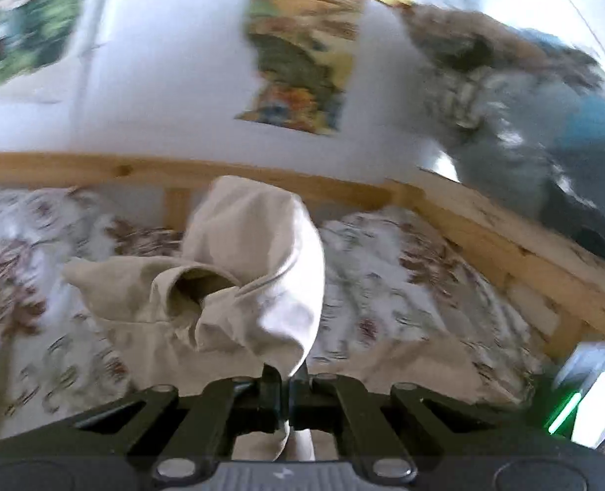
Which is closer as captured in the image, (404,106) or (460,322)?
(460,322)

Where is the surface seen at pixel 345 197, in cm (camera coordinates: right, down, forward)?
(9.7, -10.8, 80.8)

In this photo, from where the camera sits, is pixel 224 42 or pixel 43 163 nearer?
pixel 43 163

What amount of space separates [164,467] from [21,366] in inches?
15.58

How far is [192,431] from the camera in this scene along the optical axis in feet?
0.22

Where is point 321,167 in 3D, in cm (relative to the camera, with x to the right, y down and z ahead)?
(4.5, -18.1, 83.3)

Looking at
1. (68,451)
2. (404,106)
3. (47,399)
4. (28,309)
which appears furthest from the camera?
(404,106)

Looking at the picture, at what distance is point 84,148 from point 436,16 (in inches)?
28.51

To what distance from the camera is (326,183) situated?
30.68 inches

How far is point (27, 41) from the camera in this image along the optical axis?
18.21 inches

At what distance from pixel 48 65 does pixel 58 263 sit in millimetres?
391

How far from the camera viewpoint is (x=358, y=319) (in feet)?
1.87

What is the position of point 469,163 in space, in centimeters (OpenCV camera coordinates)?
(33.2, -16.7, 66.6)

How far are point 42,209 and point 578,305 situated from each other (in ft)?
2.94

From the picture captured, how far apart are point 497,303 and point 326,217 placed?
1.310ft

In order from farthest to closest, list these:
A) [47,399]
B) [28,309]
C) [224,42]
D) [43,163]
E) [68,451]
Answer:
[224,42], [43,163], [28,309], [47,399], [68,451]

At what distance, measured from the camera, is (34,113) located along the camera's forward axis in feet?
1.72

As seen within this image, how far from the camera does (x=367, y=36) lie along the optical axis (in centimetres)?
75.9

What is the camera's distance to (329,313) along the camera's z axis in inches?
22.33

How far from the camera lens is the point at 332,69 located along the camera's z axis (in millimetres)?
757

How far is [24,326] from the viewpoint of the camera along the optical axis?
348mm

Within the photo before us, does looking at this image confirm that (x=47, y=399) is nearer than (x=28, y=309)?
Yes

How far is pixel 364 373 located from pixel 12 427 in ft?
1.39
